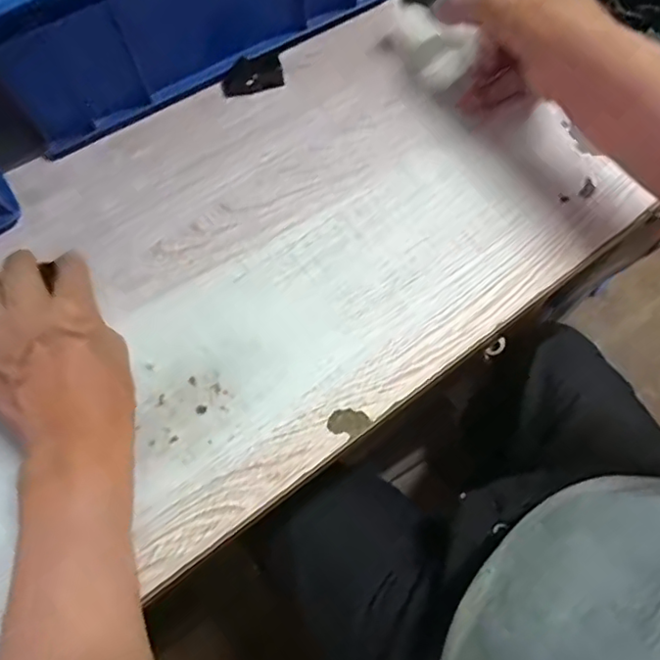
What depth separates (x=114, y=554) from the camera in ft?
1.033

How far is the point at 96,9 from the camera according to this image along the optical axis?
40.5cm

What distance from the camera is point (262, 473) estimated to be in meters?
0.366

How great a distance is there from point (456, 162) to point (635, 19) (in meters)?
0.377

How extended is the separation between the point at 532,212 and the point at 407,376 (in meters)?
0.161

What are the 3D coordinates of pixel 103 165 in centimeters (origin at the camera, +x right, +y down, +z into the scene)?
(-17.8, -13.0, 45.1)

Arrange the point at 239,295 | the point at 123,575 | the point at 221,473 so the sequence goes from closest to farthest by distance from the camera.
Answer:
the point at 123,575, the point at 221,473, the point at 239,295

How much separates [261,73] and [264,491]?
1.084ft

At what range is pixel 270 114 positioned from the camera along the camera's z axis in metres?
0.464

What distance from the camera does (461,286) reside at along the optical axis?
16.10 inches

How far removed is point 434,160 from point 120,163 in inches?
9.69

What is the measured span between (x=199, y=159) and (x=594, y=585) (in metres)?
0.399

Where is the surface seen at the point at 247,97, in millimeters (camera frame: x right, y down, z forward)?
(-68, -190, 469)

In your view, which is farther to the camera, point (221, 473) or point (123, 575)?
point (221, 473)

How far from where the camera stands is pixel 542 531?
1.266 feet

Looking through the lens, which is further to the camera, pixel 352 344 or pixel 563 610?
pixel 352 344

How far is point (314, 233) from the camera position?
429mm

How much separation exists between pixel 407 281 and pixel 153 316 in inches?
7.15

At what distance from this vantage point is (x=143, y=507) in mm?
356

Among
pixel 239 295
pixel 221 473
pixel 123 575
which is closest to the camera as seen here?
pixel 123 575

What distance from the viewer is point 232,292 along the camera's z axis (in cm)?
41.0

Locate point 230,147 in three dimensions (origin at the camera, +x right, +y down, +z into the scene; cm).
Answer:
(-7.9, -14.5, 45.6)

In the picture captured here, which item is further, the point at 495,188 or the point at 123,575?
the point at 495,188
